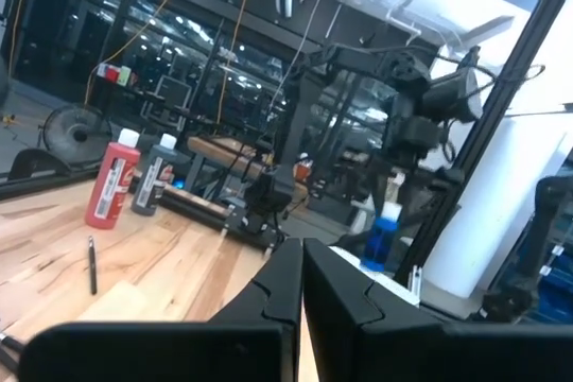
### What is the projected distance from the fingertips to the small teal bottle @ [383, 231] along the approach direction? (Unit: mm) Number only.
368

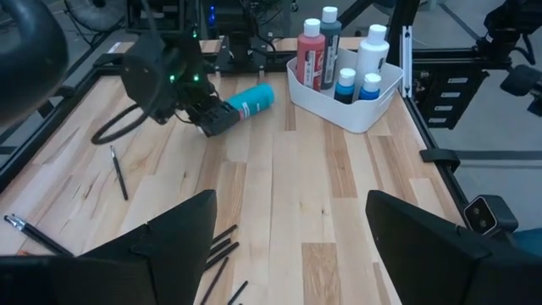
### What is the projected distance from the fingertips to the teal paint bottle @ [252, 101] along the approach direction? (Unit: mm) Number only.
431

